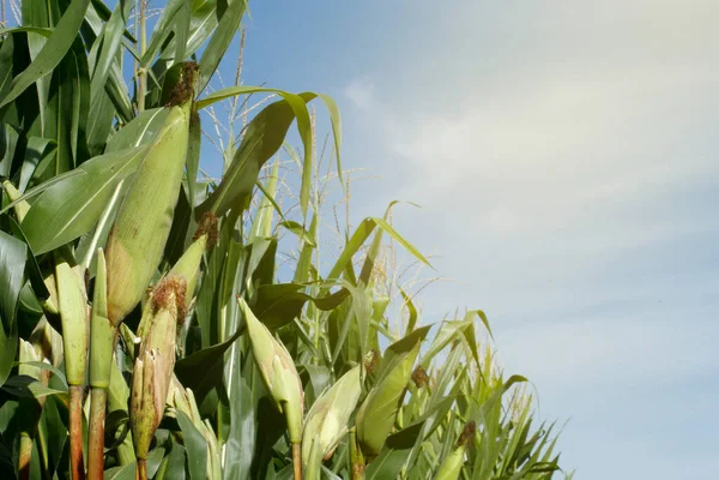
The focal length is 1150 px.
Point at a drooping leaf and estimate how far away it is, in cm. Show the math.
Position in the image: (78, 199)
Endpoints: (30, 241), (140, 147)
Span in the image = √((140 - 30)² + (241 - 147)²) = 145 px
Physical span ≈ 16.4 cm
Distance = focal length · physical span / span in the image = 1150 · 16.4 / 145 = 130.1 cm
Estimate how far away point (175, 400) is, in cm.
132.5
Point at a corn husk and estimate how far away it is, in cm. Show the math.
Position in the image: (146, 219)
Endpoints: (113, 324), (182, 106)
Span in the image = √((182 - 113)² + (324 - 106)²) = 229 px
Physical span ≈ 23.7 cm
Distance = focal length · physical span / span in the image = 1150 · 23.7 / 229 = 119.0 cm
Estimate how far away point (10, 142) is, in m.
1.474
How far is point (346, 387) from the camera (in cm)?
146.7
